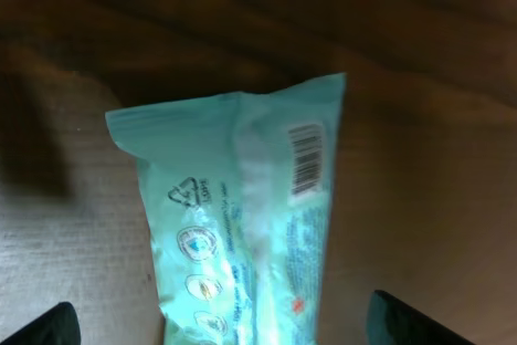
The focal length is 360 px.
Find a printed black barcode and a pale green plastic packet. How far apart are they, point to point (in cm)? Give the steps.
Printed black barcode: pixel (306, 134), depth: about 12.5 cm
Pale green plastic packet: pixel (232, 149), depth: about 11.1 cm
Difference across the image: about 2.8 cm
Depth difference = 12.5 - 11.1 = 1.4 cm
Straight-line distance = sqrt(difference across the image^2 + depth difference^2) = sqrt(2.8^2 + 1.4^2) = 3.1 cm
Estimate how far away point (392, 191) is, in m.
0.180
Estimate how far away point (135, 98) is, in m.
0.117
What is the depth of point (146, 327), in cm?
15.2
